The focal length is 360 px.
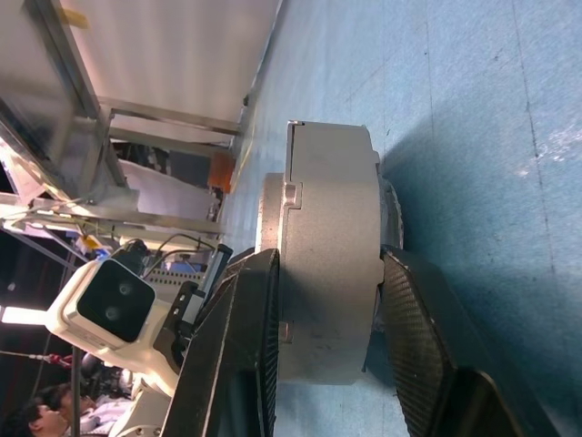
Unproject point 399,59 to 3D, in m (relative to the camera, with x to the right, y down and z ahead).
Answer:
(0.053, -0.074, 0.166)

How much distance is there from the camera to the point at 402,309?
77 millimetres

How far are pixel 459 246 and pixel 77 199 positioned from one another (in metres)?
1.004

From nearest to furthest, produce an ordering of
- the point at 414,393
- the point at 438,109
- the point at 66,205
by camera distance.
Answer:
the point at 414,393 → the point at 438,109 → the point at 66,205

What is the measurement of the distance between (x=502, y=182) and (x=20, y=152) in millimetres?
825

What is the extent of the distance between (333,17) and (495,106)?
230mm

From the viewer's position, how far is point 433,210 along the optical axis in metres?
0.122

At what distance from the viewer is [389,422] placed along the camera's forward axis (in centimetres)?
11.9

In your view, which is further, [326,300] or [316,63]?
[316,63]

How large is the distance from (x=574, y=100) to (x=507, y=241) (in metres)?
0.035

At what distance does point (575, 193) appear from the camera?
75 millimetres

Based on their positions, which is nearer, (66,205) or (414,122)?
(414,122)

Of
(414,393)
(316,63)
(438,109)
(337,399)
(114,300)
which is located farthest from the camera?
(316,63)

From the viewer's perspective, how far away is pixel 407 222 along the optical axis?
135mm

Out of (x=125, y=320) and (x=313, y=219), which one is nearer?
(x=313, y=219)

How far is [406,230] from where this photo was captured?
134mm

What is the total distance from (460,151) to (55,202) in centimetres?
102.0

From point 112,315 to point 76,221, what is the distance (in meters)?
0.856

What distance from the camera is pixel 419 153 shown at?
0.135 m

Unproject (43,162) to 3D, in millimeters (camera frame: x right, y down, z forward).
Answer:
(-508, -117, 748)

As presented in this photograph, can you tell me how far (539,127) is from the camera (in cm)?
8.5

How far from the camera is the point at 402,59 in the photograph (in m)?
0.163

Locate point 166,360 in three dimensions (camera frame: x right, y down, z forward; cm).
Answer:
(-7.4, 8.9, 22.4)
